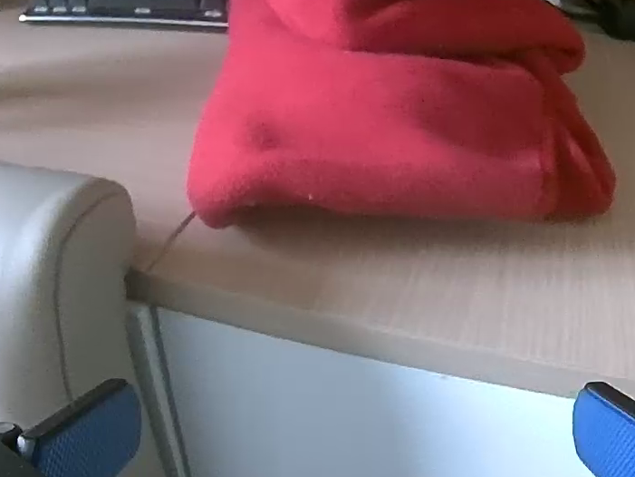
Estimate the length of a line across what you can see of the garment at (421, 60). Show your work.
True size ≈ 23.2 cm
Endpoints: (224, 64), (582, 57)
Size in the image = sqrt((582 - 224)^2 + (64 - 57)^2) = 358 px
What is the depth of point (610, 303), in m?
0.31
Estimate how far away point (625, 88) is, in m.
0.53
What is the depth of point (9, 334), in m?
0.24
